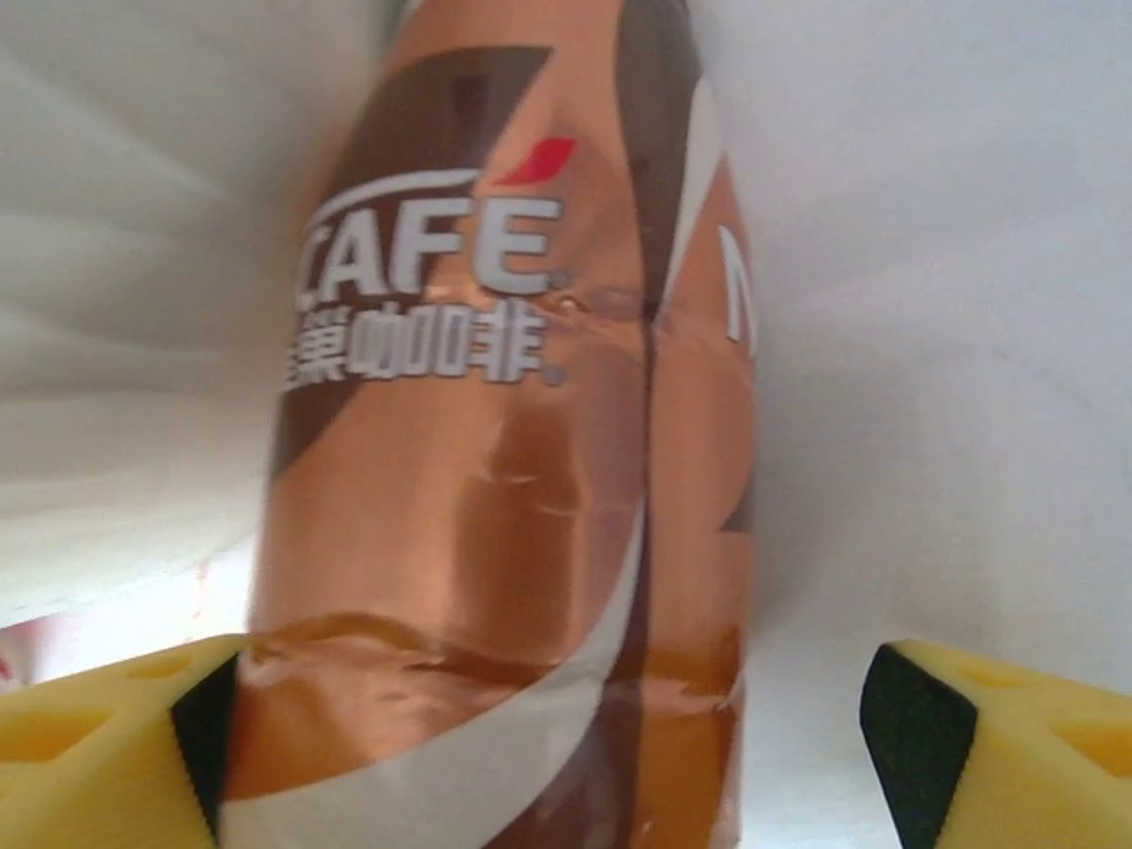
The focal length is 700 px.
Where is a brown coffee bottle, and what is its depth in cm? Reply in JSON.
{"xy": [515, 533], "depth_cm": 6.1}
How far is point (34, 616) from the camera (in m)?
0.115
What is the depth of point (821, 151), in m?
0.107
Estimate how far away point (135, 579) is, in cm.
12.8
